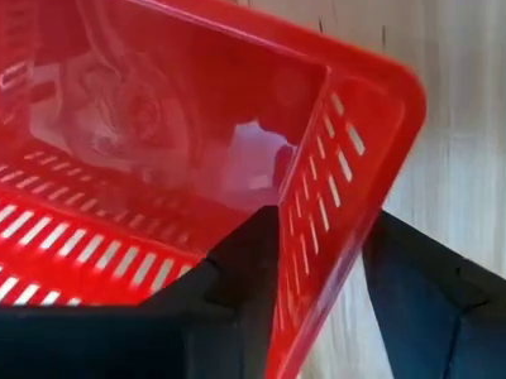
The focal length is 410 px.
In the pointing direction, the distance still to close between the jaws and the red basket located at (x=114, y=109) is 4 centimetres.
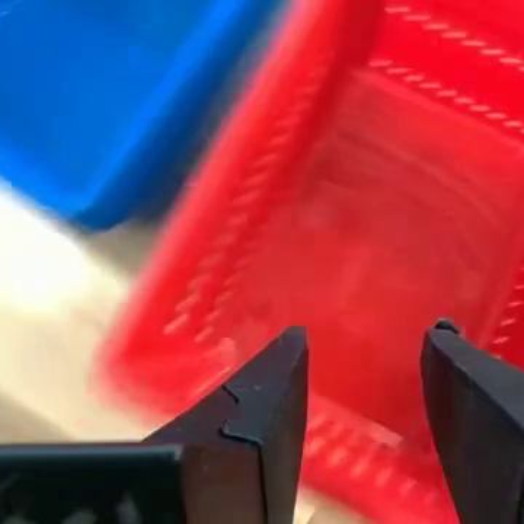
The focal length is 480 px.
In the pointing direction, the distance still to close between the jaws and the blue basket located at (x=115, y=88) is 26 centimetres.
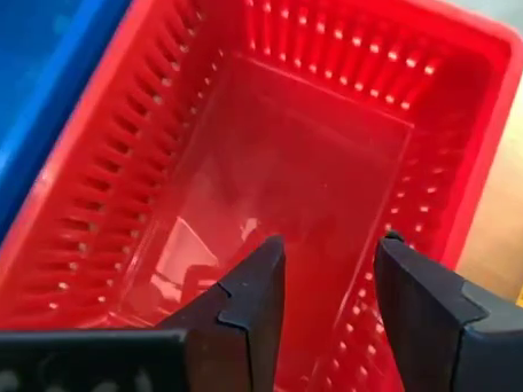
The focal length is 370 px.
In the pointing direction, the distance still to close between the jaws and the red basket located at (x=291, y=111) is 11 centimetres.
